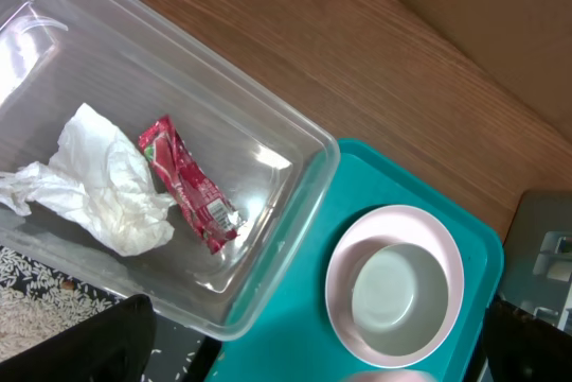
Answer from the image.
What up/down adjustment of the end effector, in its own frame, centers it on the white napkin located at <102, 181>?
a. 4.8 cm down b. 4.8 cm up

a

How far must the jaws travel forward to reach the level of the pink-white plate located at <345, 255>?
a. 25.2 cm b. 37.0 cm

a

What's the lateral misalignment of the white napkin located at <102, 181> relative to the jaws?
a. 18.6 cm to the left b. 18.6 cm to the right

a

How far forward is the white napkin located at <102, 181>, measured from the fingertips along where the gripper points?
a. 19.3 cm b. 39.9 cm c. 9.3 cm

a

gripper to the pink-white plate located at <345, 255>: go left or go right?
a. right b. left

a

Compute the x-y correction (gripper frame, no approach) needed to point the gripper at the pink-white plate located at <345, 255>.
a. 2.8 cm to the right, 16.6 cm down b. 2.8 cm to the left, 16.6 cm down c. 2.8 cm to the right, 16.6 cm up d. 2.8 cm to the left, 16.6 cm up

a

